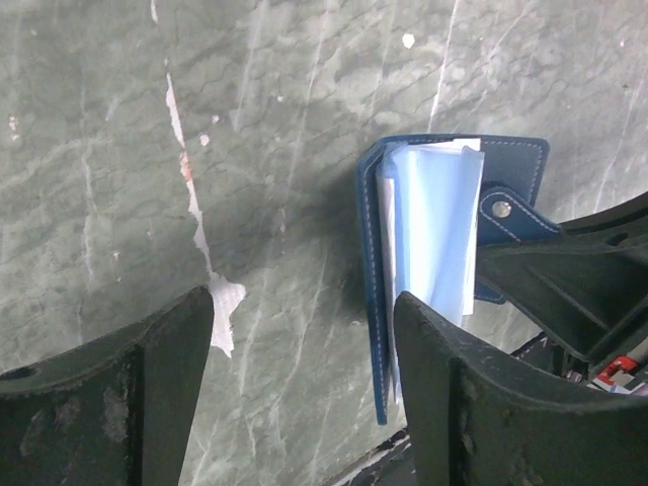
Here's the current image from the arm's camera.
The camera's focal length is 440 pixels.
**Question:** Find the depth of the spot at pixel (x=361, y=133).
(A) 13.4 in
(B) 8.0 in
(C) 2.9 in
(D) 4.8 in
**Answer:** B

**Question:** depth of the spot at pixel (x=271, y=299)
(A) 7.7 in
(B) 4.5 in
(C) 2.6 in
(D) 13.1 in
**Answer:** A

**Question:** Q: distance between the spot at pixel (x=325, y=94) and the spot at pixel (x=361, y=133)?
(A) 1.0 in
(B) 0.6 in
**Answer:** A

**Question:** distance from camera to the spot at pixel (x=166, y=246)?
(A) 13.9 in
(B) 30.2 in
(C) 65.5 in
(D) 6.4 in
**Answer:** D

**Question:** which is nearer, the spot at pixel (x=305, y=47) or the spot at pixel (x=12, y=176)
(A) the spot at pixel (x=12, y=176)
(B) the spot at pixel (x=305, y=47)
**Answer:** A

**Question:** The spot at pixel (x=305, y=47) and the spot at pixel (x=173, y=144): distance?
(A) 2.7 in
(B) 1.8 in
**Answer:** A

